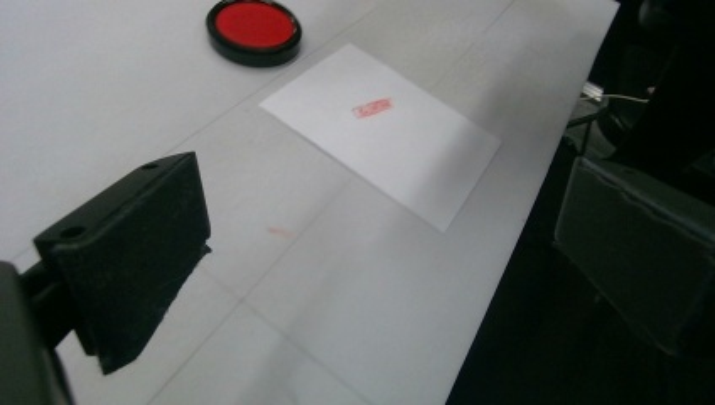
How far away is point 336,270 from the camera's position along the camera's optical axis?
0.653 ft

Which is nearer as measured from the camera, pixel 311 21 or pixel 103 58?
pixel 103 58

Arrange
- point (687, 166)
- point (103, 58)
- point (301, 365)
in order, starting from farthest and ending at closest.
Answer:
point (687, 166), point (103, 58), point (301, 365)

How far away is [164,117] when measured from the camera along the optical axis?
0.226m

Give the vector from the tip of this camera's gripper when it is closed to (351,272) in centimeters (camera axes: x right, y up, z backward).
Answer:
(-0.8, -4.3, -9.3)

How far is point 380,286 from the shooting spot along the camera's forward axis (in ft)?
0.656

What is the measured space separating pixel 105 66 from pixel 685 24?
46.1cm

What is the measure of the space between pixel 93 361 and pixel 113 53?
198 mm

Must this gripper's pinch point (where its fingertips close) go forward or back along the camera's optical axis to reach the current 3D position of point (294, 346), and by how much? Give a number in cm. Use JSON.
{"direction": "forward", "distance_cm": 6.7}

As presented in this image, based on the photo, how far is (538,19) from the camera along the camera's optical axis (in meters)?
0.398

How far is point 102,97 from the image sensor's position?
0.734ft

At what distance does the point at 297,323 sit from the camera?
18.1 centimetres

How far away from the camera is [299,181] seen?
8.79 inches

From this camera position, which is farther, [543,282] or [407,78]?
[407,78]

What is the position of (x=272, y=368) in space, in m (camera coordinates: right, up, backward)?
(-0.039, -0.076, -0.168)

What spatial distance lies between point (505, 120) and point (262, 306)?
0.770ft

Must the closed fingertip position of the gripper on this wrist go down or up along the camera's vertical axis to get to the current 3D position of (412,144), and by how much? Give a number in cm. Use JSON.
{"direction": "up", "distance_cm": 3.7}

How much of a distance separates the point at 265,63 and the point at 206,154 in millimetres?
87

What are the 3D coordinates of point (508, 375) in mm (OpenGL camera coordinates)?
(84, -96, -202)

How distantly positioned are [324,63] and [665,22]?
12.03 inches

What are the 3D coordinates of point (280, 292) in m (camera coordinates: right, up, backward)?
(-0.039, -0.046, -0.186)

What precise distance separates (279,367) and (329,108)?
170 mm

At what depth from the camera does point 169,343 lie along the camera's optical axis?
164mm

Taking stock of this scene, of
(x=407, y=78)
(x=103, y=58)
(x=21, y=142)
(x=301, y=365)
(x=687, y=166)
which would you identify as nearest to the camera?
(x=301, y=365)

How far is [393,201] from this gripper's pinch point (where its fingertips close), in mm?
124

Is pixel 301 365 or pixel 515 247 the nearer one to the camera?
pixel 301 365

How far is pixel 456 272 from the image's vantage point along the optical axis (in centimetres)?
21.4
